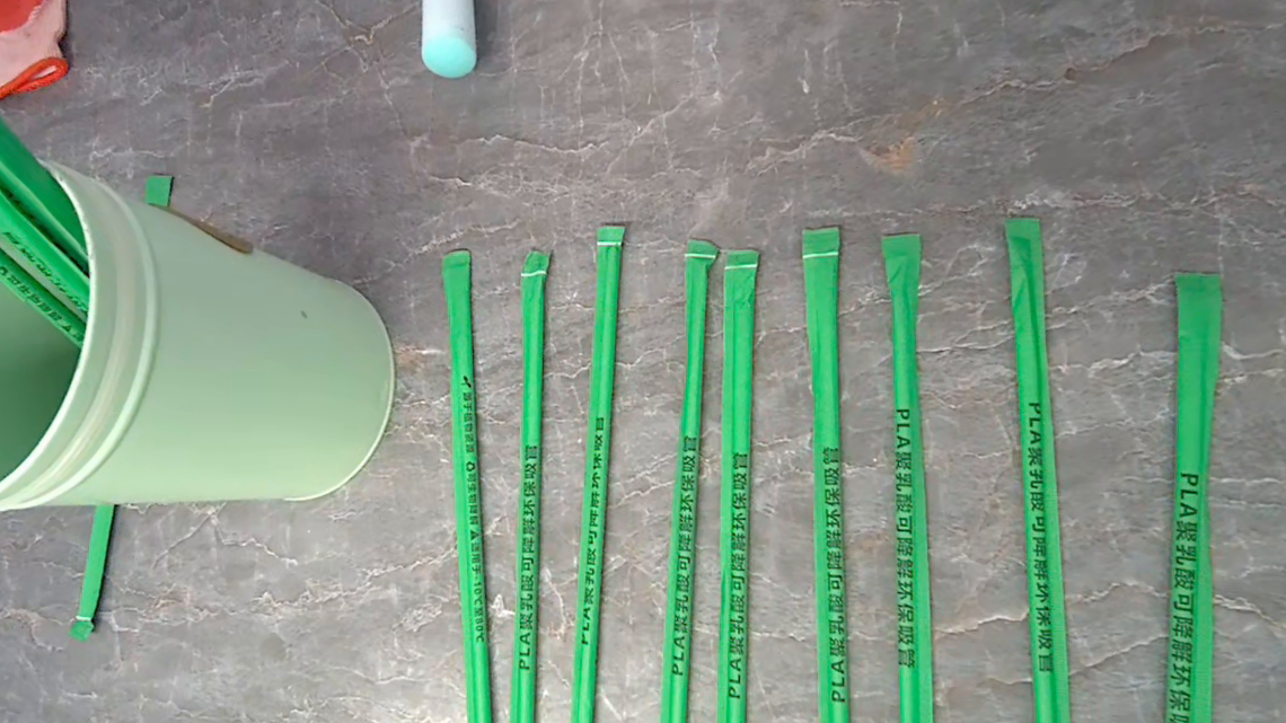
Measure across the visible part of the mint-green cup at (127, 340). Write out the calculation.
True size ≈ 10.0 cm
Opposite edges: (121, 197), (134, 503)
Size in pixels = √((134 − 121)² + (503 − 197)²) = 306 px
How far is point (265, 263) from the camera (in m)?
0.320
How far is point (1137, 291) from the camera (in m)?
0.279
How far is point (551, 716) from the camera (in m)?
0.324
